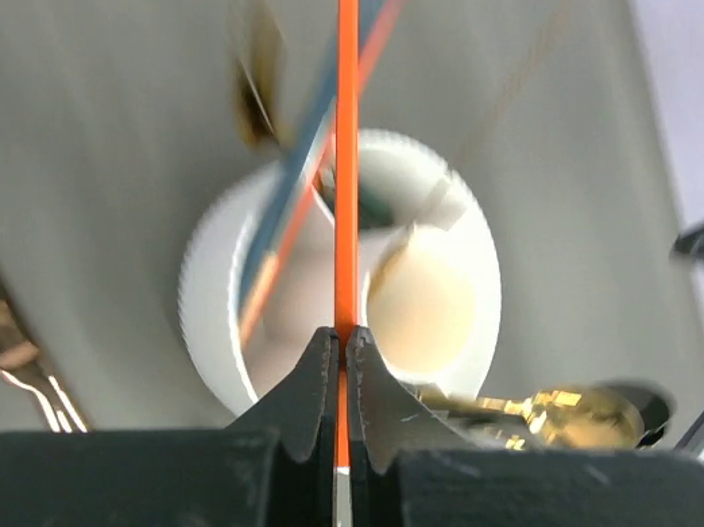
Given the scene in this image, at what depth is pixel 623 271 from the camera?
0.522 m

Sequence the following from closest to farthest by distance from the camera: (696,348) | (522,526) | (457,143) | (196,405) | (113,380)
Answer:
1. (522,526)
2. (113,380)
3. (196,405)
4. (457,143)
5. (696,348)

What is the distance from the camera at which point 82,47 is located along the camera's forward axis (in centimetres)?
25.3

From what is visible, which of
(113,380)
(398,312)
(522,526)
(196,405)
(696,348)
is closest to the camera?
(522,526)

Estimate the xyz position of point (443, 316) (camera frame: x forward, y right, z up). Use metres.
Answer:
(0.238, 0.041, -0.024)

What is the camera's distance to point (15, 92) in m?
0.237

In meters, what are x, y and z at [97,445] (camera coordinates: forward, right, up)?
(0.033, -0.016, -0.012)

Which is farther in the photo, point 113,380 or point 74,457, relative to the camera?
point 113,380

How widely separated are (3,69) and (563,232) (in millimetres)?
421

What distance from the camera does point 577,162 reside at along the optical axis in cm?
48.5

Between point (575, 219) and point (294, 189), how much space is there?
1.167ft

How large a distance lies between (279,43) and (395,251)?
17.6 cm

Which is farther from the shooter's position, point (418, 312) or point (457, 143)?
point (457, 143)

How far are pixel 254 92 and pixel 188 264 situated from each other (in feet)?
0.377

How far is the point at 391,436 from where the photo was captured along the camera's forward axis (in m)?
0.076

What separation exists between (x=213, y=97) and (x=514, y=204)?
10.09 inches

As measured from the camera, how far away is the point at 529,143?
0.447 m

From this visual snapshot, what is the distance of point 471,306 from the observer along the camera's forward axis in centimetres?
23.7

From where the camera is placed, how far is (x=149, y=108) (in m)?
0.270

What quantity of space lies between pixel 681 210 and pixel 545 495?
2.219ft

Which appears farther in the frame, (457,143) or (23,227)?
(457,143)

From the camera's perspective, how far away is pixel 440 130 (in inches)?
15.28

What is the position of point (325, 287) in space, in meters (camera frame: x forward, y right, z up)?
(0.225, -0.011, -0.010)
